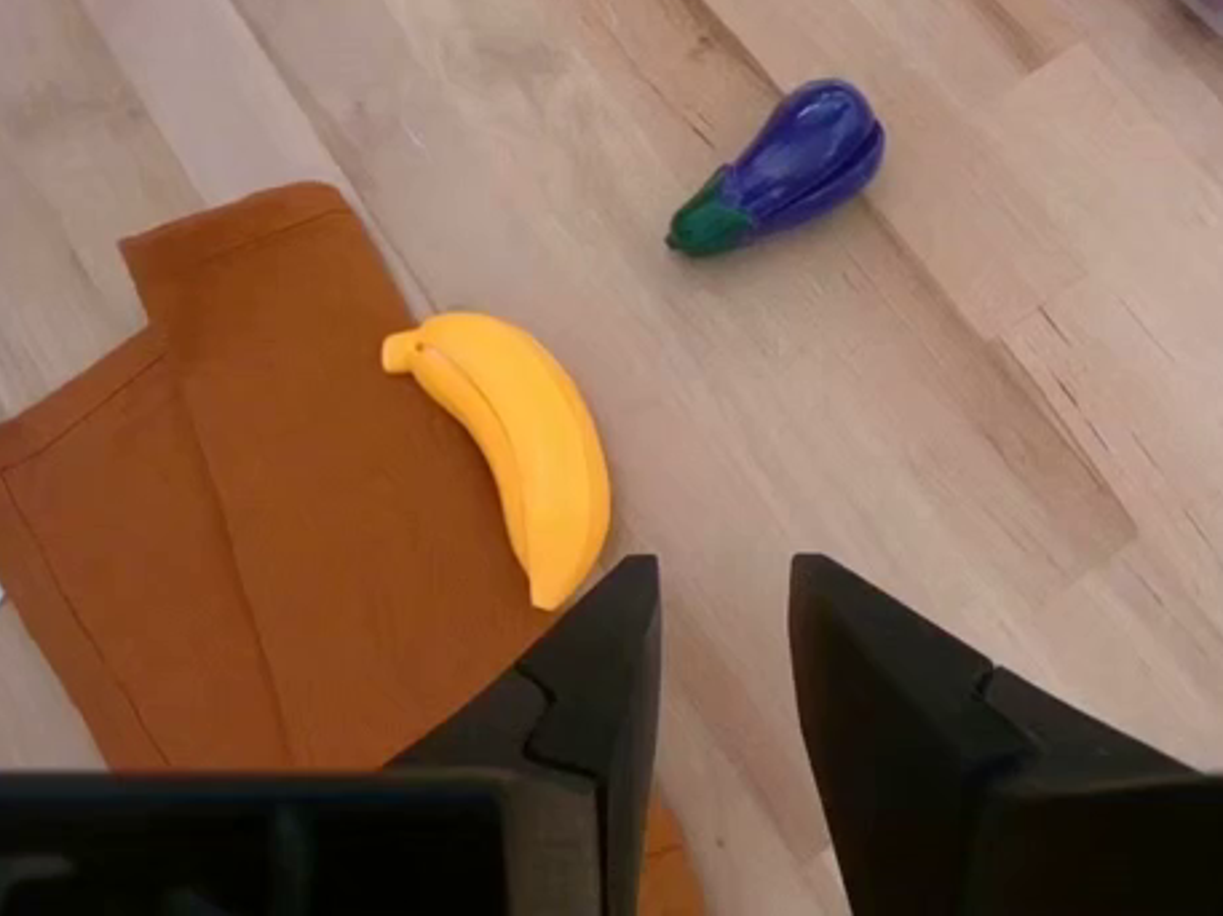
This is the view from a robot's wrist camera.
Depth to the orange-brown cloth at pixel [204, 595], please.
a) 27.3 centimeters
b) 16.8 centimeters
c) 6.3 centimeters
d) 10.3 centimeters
a
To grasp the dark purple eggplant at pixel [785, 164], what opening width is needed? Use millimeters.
29 millimeters
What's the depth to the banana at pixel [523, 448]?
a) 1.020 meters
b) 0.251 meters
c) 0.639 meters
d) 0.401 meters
b
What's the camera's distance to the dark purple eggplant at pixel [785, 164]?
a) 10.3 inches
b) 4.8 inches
a
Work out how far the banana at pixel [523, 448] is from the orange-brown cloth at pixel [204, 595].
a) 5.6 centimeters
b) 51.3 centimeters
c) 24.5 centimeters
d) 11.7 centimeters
d
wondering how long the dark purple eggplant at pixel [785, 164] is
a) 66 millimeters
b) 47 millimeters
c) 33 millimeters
a
